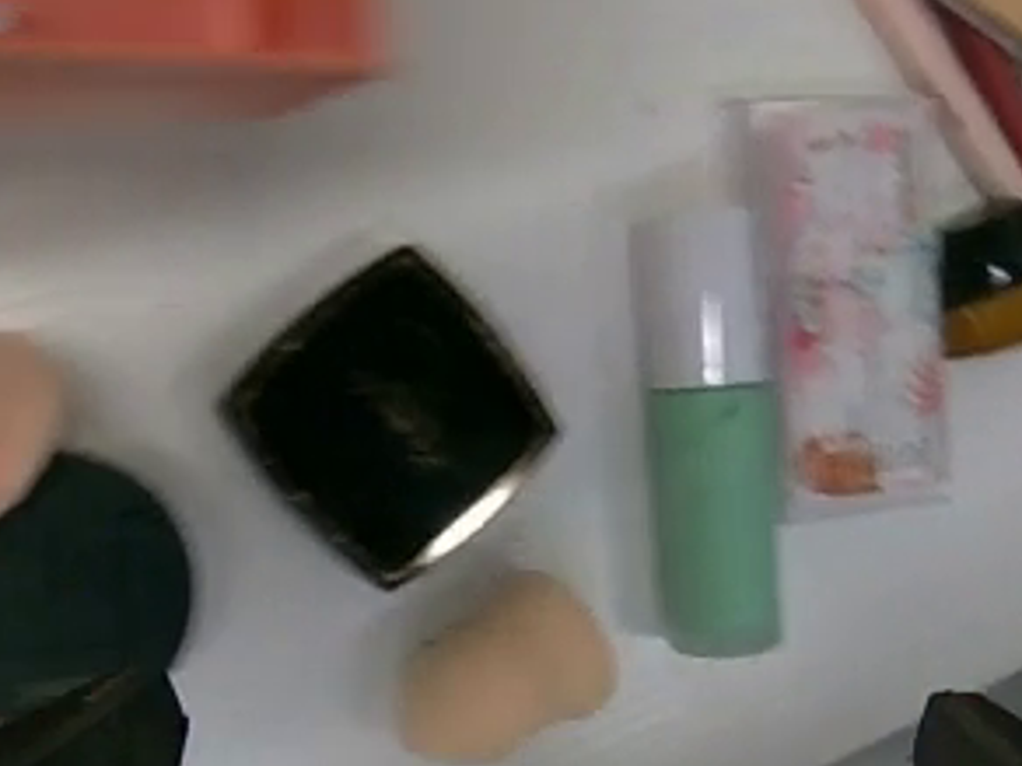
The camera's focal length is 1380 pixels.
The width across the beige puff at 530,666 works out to 3.2 centimetres.
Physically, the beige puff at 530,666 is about 5.6 centimetres in length.
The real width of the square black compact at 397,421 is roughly 6.6 centimetres.
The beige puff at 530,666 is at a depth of 34.0 centimetres.
